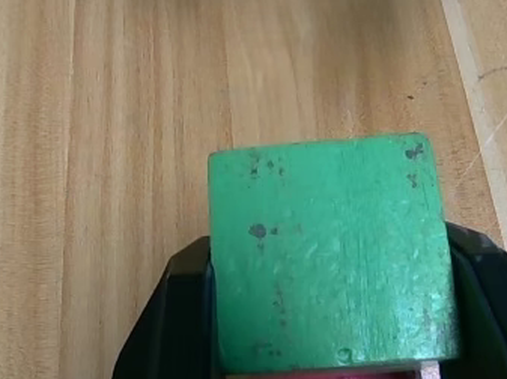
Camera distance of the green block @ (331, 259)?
About 10.1 cm
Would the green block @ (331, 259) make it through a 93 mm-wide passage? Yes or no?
Yes
